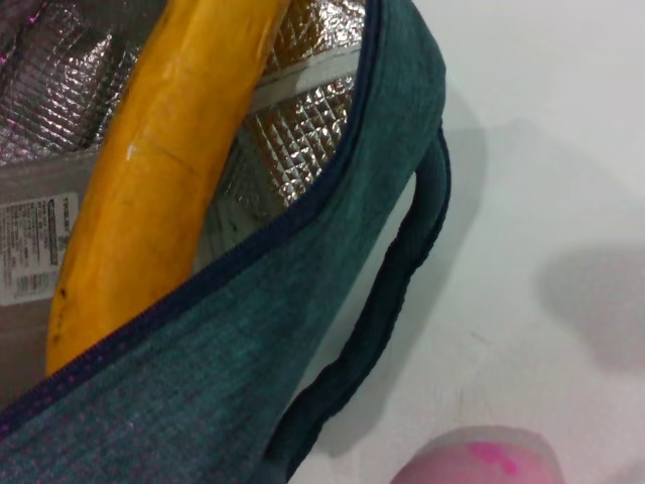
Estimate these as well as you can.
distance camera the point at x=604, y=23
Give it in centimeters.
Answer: 29.5
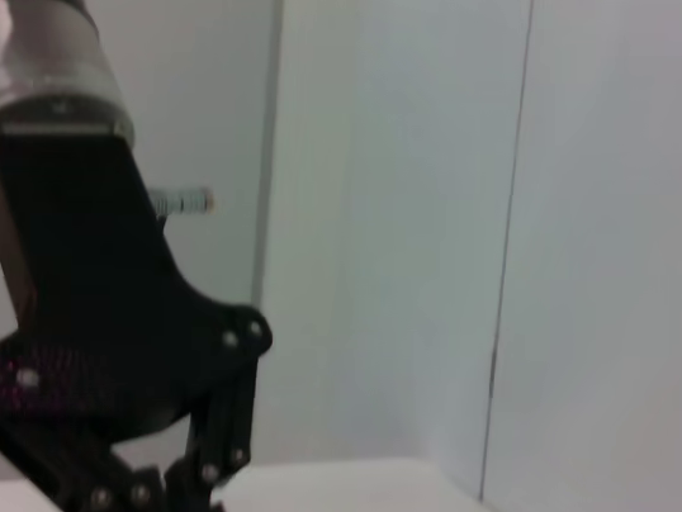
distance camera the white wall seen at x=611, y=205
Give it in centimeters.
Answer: 59.1
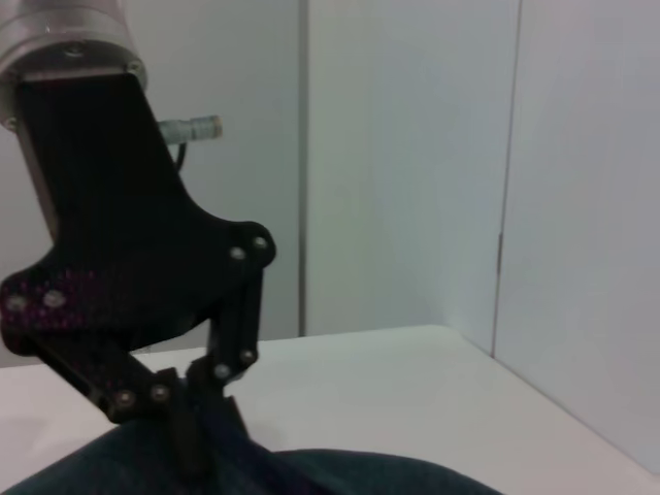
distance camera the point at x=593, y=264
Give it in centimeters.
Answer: 56.6
